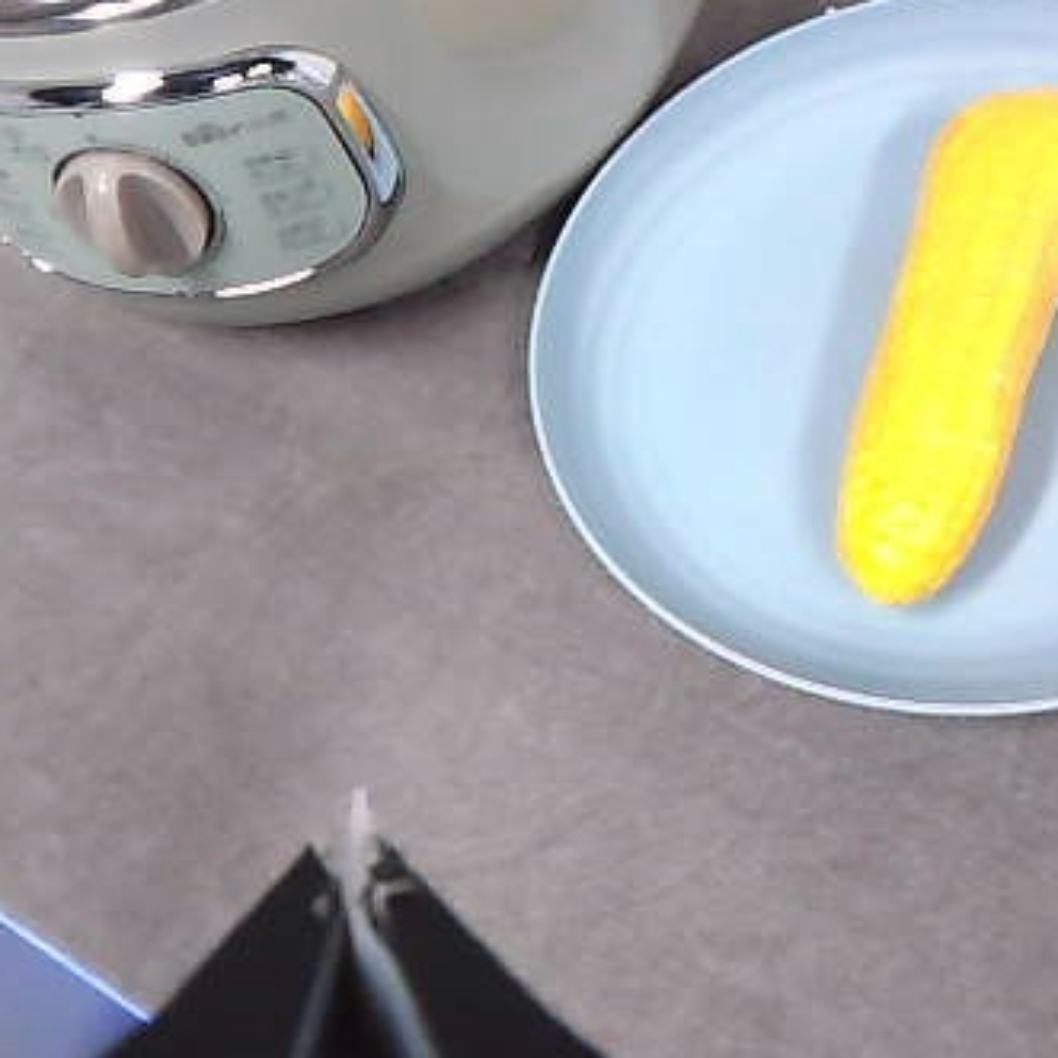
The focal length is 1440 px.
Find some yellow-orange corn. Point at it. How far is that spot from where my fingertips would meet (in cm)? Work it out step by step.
Where the fingertips would meet: at (350, 877), depth ≈ 13.4 cm
Yellow-orange corn: at (1011, 202), depth ≈ 33.7 cm
Ahead = object depth - fingertip depth = 33.7 - 13.4 = 20.3 cm
Right of the fingertips ≈ 15.3 cm
Down from the fingertips ≈ -11.8 cm
Total distance = √(ahead² + right² + down²) = √(20.3² + 15.3² + (-11.8)²) = 28.0 cm
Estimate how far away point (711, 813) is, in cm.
34.0
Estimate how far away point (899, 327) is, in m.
0.338
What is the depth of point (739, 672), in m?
0.352
